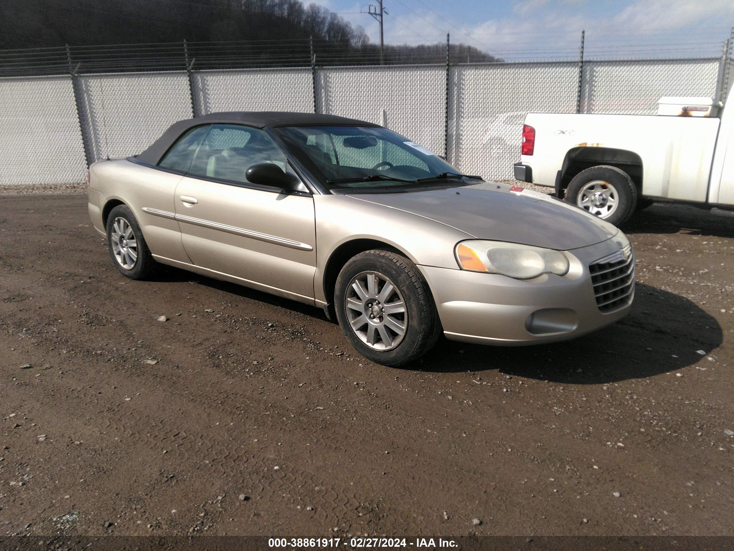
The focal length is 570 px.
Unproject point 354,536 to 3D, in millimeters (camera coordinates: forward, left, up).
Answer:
(2178, 49, -999)

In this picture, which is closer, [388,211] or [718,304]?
[388,211]

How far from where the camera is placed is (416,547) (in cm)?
213

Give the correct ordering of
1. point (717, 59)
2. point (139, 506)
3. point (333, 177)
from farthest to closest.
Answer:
point (717, 59) → point (333, 177) → point (139, 506)

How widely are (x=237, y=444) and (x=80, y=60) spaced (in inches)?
619

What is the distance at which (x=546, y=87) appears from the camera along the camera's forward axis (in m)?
12.1

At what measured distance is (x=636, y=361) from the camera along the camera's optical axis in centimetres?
370

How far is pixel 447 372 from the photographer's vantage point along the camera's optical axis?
140 inches

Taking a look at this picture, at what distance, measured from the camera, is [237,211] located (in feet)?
13.8

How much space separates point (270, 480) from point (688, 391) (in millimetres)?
2460

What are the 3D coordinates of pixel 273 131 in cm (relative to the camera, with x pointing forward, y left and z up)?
(428, 71, 109)

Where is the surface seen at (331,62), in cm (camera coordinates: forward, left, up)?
(1361, 84, 510)

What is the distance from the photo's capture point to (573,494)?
2424 mm

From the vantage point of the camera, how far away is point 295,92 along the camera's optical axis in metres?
13.4

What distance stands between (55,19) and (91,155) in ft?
150

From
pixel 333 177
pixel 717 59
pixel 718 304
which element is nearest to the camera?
pixel 333 177

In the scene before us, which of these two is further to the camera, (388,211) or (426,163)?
(426,163)

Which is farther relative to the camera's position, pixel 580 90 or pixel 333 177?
pixel 580 90

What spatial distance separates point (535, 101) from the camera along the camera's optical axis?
39.9 ft

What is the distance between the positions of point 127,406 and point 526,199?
293cm

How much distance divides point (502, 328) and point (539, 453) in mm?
745

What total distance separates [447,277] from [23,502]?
7.46 feet

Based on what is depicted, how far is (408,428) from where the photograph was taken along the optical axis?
2.92m
